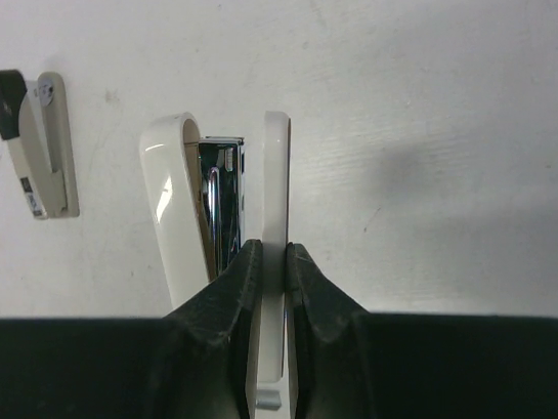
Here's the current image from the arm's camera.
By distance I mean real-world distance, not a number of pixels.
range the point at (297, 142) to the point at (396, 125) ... 7.4 cm.
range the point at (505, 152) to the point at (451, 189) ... 3.9 cm.
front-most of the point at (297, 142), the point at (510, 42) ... The point at (510, 42).
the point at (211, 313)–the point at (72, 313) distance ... 42.9 cm.
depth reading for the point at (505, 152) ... 24.5 cm.
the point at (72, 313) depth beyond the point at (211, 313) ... 36.1 cm.
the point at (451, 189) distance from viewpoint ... 26.1 cm.
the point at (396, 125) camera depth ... 27.2 cm.
